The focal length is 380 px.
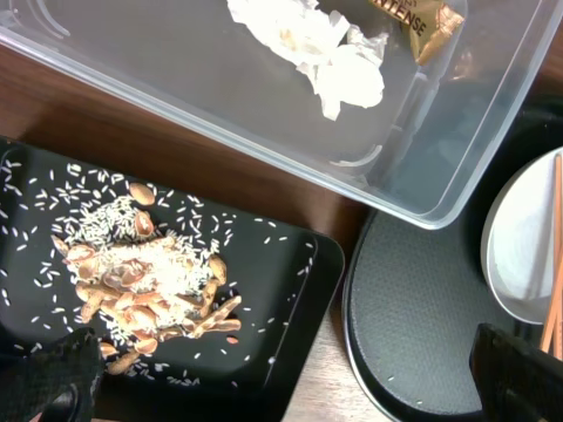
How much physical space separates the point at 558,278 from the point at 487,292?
67mm

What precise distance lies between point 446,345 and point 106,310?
1.079 feet

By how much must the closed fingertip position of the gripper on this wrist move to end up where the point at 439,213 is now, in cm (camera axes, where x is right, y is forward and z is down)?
(9.8, 14.2, -3.2)

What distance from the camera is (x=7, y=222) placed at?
0.916 feet

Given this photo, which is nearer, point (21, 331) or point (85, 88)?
point (85, 88)

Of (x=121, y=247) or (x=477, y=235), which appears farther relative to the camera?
(x=477, y=235)

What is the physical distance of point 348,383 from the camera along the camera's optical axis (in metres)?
0.38

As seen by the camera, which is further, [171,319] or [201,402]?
[201,402]

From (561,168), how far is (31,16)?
460mm

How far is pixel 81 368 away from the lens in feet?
0.29

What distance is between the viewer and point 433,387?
40.1 centimetres

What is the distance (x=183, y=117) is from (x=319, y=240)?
0.17 m

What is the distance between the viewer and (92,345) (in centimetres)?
9.3

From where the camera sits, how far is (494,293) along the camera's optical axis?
0.36 metres

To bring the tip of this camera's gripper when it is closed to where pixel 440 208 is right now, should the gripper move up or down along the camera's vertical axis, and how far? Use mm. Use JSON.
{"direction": "up", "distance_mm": 36}

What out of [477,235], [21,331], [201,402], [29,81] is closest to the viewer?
[29,81]

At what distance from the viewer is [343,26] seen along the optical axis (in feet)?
0.82

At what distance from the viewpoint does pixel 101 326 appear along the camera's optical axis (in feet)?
1.02

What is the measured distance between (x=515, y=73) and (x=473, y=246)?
189mm

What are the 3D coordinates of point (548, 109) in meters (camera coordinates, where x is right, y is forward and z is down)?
(0.246, 0.344, -0.094)

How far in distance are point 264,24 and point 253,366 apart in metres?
0.28

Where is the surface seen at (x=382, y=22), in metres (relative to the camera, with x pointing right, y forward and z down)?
(0.081, 0.300, -0.150)

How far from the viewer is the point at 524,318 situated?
37.8cm

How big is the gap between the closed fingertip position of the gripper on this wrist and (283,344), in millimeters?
268

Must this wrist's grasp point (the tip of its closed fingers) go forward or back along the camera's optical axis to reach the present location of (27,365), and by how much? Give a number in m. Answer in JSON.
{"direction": "back", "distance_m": 0.023}

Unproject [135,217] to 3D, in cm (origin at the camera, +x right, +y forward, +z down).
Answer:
(-11.2, 29.5, 0.5)

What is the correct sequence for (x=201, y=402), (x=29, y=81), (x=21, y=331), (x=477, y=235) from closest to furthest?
1. (x=29, y=81)
2. (x=21, y=331)
3. (x=201, y=402)
4. (x=477, y=235)
